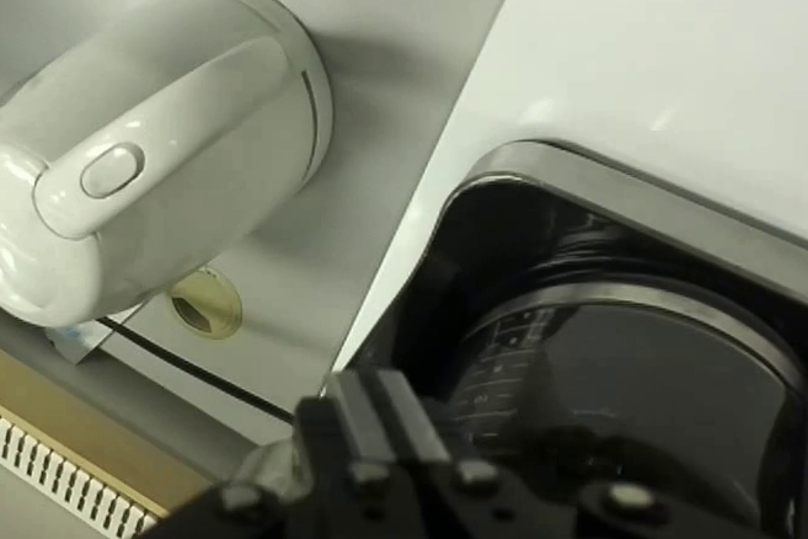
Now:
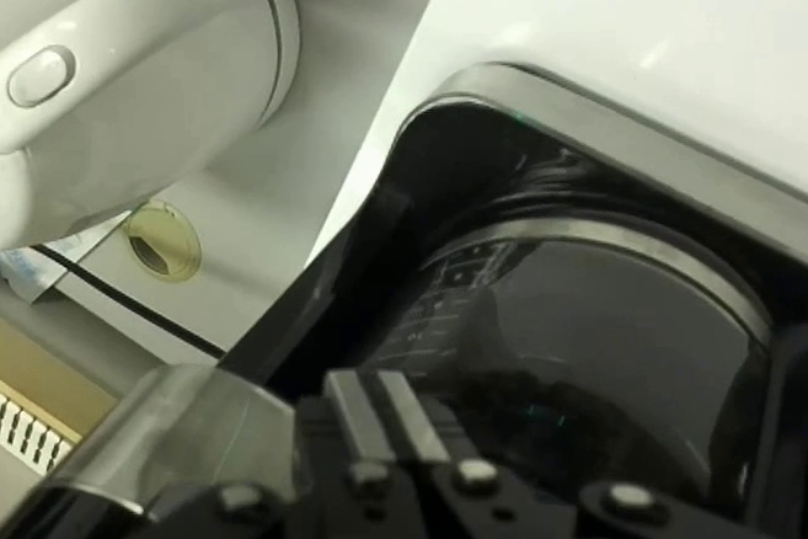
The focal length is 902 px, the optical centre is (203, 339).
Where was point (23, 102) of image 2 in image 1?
[96, 194]
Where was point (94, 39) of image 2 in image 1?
[159, 135]
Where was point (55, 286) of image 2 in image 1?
[101, 346]
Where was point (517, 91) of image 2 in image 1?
[550, 166]
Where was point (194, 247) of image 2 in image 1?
[236, 306]
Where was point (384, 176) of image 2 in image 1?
[431, 247]
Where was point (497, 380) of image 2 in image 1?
[557, 435]
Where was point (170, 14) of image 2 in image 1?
[225, 106]
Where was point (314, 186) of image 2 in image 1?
[352, 245]
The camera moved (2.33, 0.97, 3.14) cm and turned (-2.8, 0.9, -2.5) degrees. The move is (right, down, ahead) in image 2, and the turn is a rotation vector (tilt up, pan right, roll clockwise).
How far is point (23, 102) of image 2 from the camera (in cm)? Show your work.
In image 1: (96, 194)
Lens distortion: small
Corrected for the turn = (96, 194) rotated by (2.8, -0.9, 2.5) degrees = (88, 143)
Disparity in x = 88 - 23 = 65 px
Pixels from centre = 88 - 203 = -115 px
Depth = (focal length × move right - pixels from centre × move ahead) / disparity = (902 × 2.33 - (-115) × 3.14) / 65 = (2101.66 - (-361.1)) / 65 = 2462.76 / 65 = 37.9 cm
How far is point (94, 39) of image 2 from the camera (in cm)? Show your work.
In image 1: (159, 135)
Lens distortion: small
Corrected for the turn = (159, 135) rotated by (2.8, -0.9, 2.5) degrees = (154, 86)
Disparity in x = 154 - 94 = 60 px
Pixels from centre = 154 - 203 = -49 px
Depth = (focal length × move right - pixels from centre × move ahead) / disparity = (902 × 2.33 - (-49) × 3.14) / 60 = (2101.66 - (-153.86)) / 60 = 2255.52 / 60 = 37.6 cm
